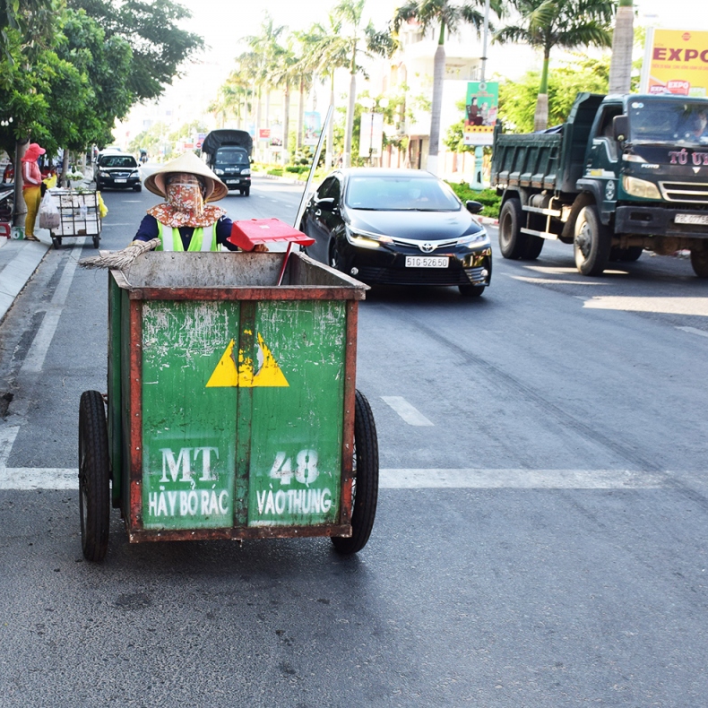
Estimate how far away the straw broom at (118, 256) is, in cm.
502.3
